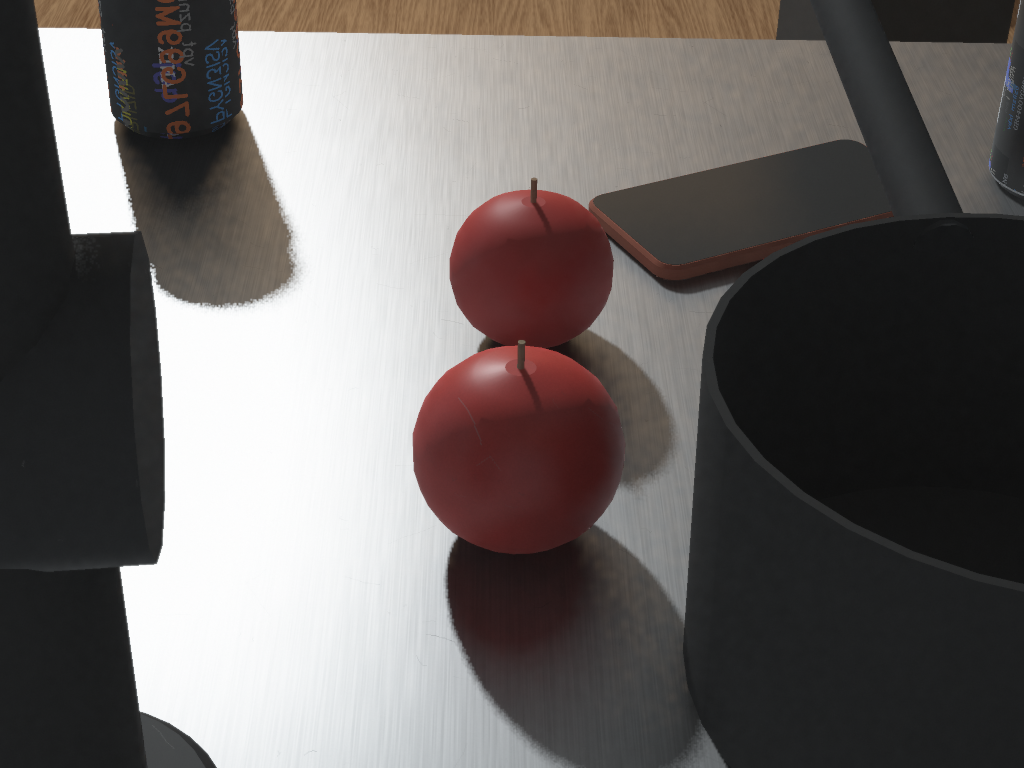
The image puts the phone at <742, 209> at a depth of 0.808m.
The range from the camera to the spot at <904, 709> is 0.458m.
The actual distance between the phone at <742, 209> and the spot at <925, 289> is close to 0.222m.
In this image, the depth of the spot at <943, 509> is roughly 0.629m.
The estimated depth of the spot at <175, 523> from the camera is 0.619m.
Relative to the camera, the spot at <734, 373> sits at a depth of 0.557m.
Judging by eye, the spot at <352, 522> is 0.622m from the camera.
